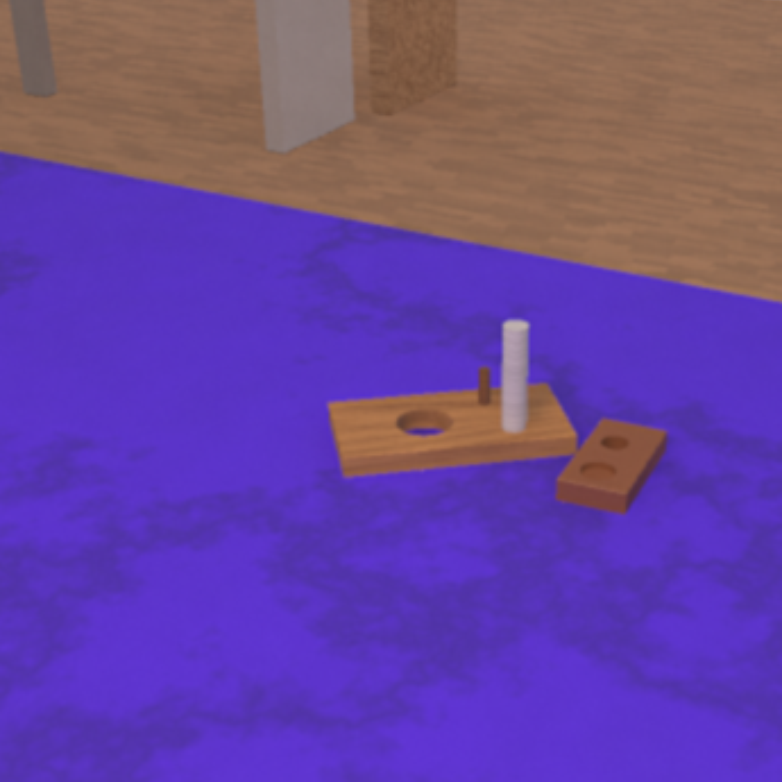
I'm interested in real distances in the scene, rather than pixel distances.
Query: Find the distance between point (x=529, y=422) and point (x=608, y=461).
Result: Roughly 5 cm.
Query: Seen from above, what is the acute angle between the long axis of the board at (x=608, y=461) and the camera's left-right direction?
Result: Roughly 64°.
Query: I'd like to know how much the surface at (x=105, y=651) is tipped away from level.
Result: Roughly 0°.
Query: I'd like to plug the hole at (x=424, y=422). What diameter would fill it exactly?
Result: Roughly 3 cm.
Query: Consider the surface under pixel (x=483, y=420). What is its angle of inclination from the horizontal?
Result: Roughly 0°.
